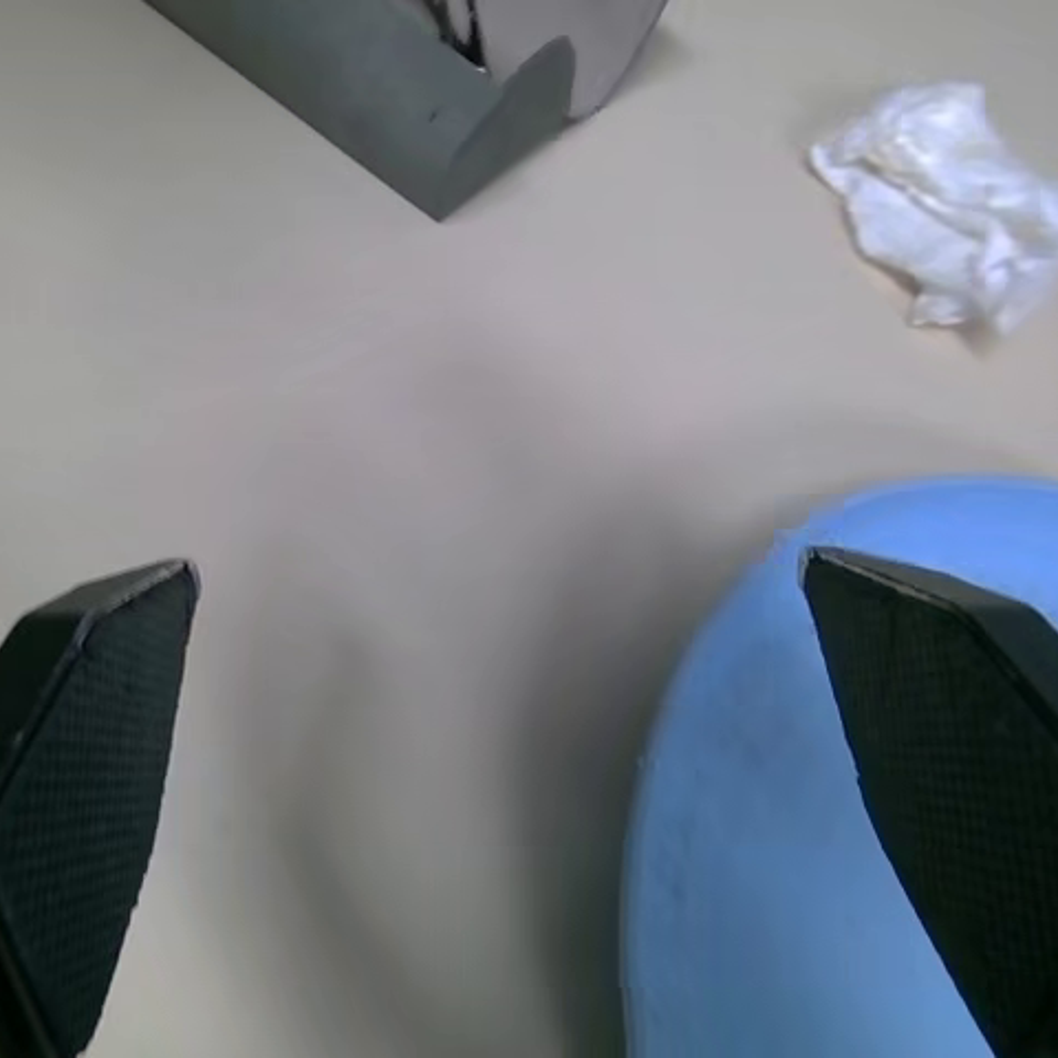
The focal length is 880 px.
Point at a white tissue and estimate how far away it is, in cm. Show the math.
Location: (946, 210)
Opposite edges: (880, 105), (1028, 311)
Size in the image = √((1028 - 880)² + (311 - 105)²) = 254 px
True size ≈ 7.5 cm
Depth = focal length × true size / size in the image = 880 × 7.5 / 254 = 26.0 cm
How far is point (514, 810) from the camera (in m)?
0.153
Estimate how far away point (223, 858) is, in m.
0.138
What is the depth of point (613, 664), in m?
0.170
